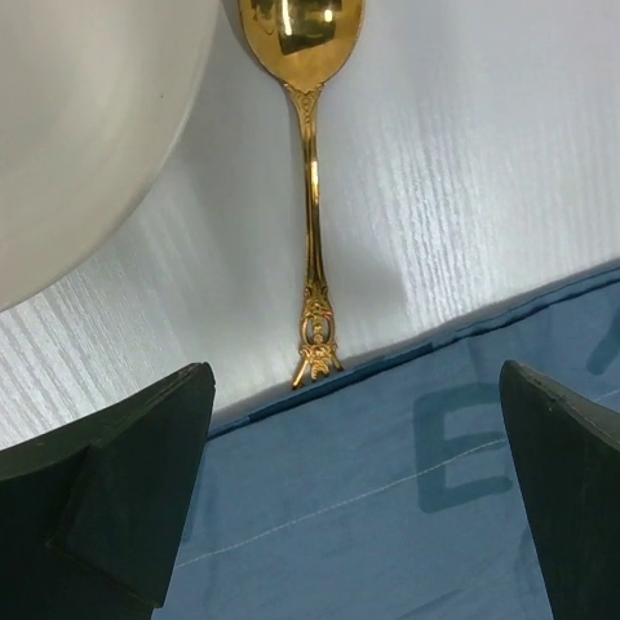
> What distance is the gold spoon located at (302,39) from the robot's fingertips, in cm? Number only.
9.5
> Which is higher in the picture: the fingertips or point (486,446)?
the fingertips
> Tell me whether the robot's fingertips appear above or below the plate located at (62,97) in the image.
below
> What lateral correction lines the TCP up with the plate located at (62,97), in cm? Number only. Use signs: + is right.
-8.0
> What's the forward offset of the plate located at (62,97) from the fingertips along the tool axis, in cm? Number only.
5.0
